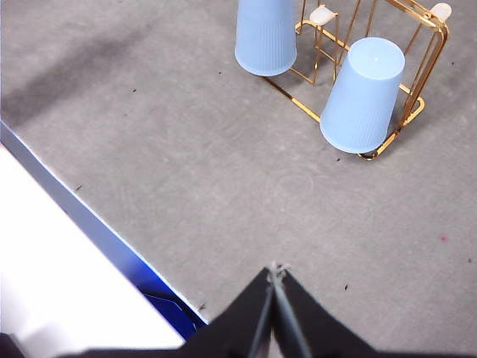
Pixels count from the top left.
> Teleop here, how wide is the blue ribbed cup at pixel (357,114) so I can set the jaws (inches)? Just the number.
2.6
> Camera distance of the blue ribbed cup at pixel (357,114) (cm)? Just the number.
40.5
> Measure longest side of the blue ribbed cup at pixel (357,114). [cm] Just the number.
12.4
